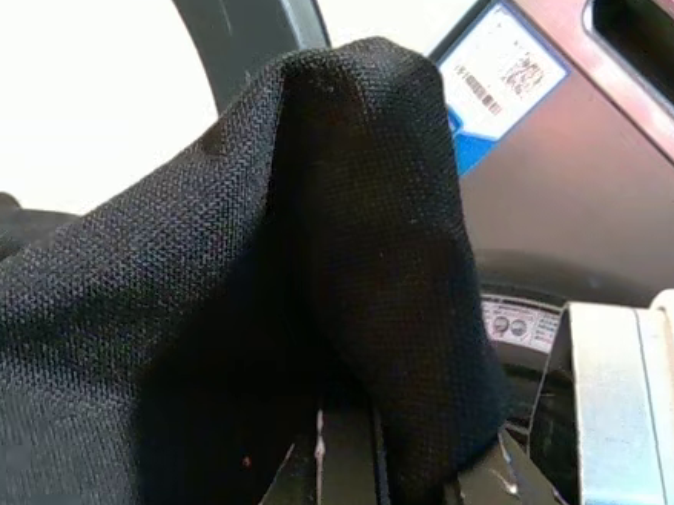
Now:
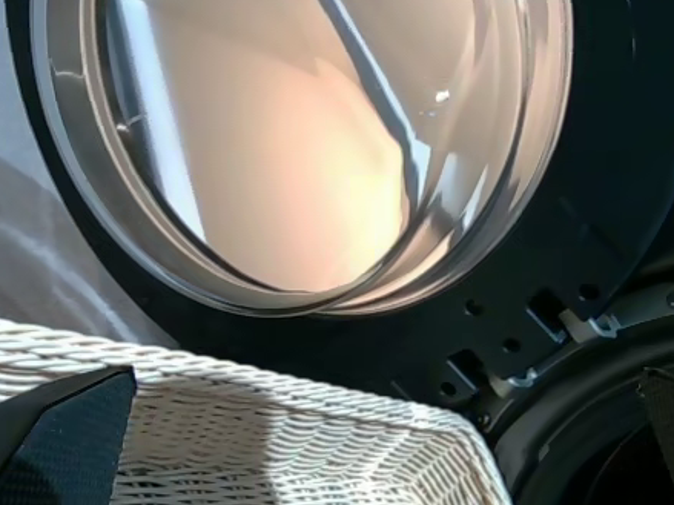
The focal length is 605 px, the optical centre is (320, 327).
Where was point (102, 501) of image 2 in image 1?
on the gripper
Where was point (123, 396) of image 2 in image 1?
on the gripper
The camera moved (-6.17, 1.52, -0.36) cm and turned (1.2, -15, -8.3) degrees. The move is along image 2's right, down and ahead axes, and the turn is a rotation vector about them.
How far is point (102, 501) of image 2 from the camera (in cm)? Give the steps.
Match in image 1: it moves with the camera, so can't triangulate
Estimated depth ≈ 9.4 cm
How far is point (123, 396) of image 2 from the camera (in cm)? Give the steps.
Match in image 1: it moves with the camera, so can't triangulate
Estimated depth ≈ 10.2 cm
